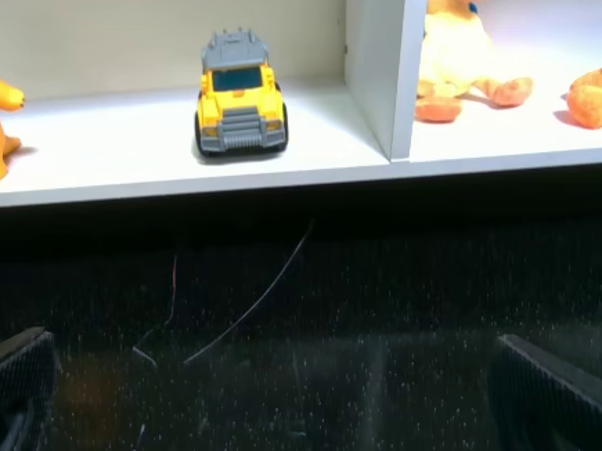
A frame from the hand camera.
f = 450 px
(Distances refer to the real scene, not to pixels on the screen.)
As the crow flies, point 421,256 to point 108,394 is twenty-five centimetres.
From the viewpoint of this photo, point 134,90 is forty-five centimetres away.
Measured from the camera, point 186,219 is forty-two centimetres away.
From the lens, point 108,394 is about twenty-six centimetres away.
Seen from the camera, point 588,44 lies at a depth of forty-four centimetres.
